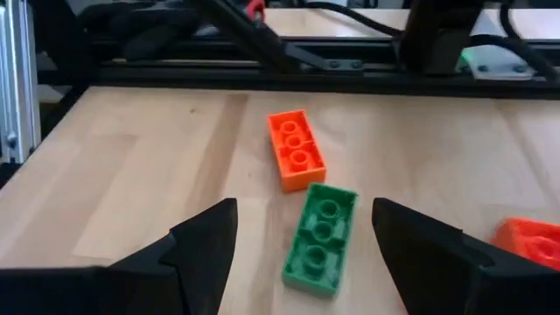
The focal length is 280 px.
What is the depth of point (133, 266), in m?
0.056
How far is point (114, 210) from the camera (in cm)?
20.7
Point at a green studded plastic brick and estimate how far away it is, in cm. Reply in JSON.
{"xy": [313, 267], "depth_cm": 16.1}
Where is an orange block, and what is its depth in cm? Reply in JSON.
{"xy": [302, 167], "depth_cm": 20.4}
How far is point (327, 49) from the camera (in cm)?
29.1
